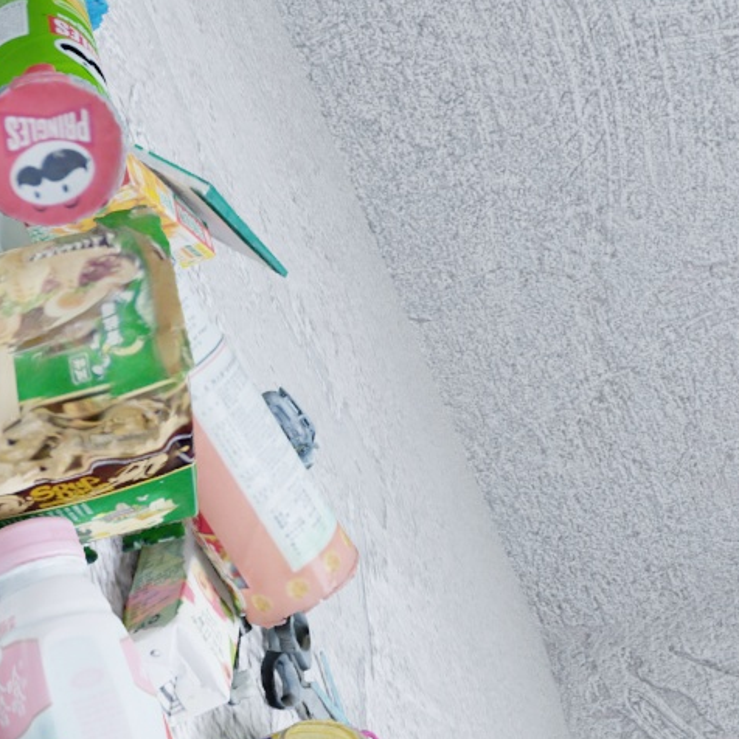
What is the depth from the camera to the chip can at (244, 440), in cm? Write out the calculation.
Edges: (180, 280), (356, 566)
Actual size across the line of sight: about 16.9 cm
Apparent size = sqrt((356 - 180)^2 + (566 - 280)^2) = 336 px
Focal length: about 1420 px
Distance from the camera = focal length * actual size / apparent size = 1420 * 16.9 / 336 = 71.4 cm
